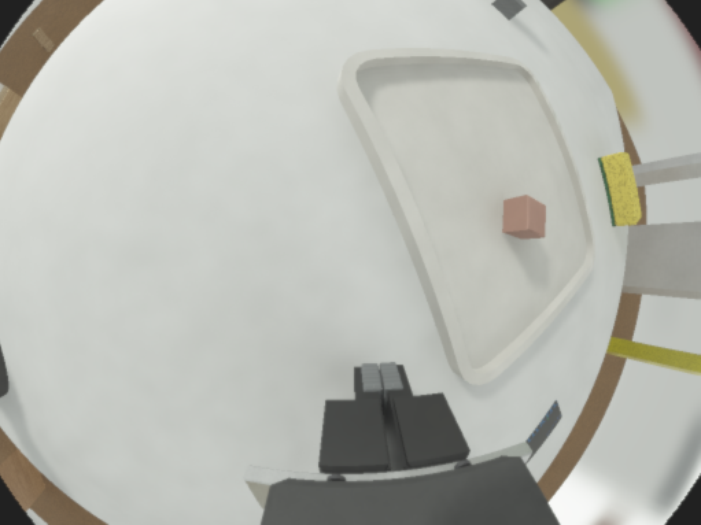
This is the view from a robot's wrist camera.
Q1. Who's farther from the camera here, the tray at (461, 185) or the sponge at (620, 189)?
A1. The sponge sits farther back.

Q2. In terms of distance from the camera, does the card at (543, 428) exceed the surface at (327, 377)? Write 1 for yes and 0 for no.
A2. 1

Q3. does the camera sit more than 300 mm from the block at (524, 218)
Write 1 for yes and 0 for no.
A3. 0

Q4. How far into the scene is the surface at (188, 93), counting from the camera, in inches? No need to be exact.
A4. Estimated at 4 in.

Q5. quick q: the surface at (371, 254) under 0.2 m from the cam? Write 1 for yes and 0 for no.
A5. 1

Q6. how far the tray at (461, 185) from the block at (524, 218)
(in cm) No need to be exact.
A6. Close to 4 cm.

